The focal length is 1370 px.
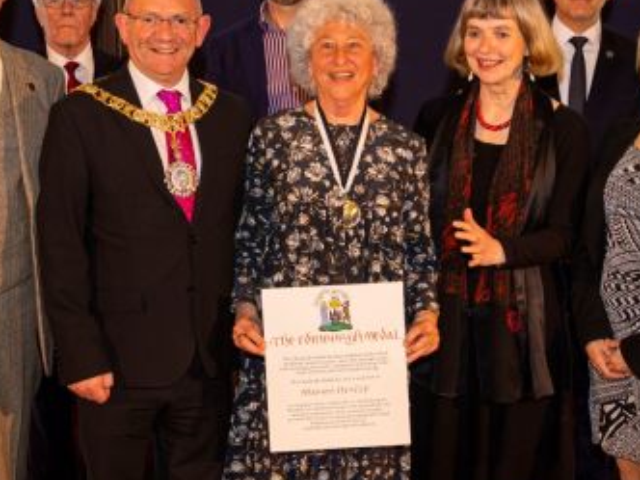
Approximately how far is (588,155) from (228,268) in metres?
0.92

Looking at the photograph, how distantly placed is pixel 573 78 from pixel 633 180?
1.27 meters

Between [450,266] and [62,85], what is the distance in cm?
105

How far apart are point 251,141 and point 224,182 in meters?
0.11

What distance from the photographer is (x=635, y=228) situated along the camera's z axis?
3177 mm

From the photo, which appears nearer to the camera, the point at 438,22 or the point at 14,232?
the point at 14,232

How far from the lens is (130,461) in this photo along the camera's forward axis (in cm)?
314

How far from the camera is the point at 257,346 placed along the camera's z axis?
3.04 metres

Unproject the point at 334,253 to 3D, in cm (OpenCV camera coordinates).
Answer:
(3, 3, 304)

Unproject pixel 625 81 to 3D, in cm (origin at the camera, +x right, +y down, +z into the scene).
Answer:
(97, -50, 437)

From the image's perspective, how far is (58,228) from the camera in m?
3.00

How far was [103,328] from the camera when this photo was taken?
3.06 metres

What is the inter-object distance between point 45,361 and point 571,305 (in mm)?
1295

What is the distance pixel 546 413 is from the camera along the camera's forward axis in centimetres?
332

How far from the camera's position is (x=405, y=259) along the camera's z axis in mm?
3148

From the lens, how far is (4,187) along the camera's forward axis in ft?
10.4

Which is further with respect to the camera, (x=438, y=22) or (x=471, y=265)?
(x=438, y=22)

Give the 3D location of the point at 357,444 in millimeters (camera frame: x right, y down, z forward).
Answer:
(84, 456, 3033)

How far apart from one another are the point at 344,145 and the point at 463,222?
1.12ft

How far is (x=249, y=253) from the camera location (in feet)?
10.2
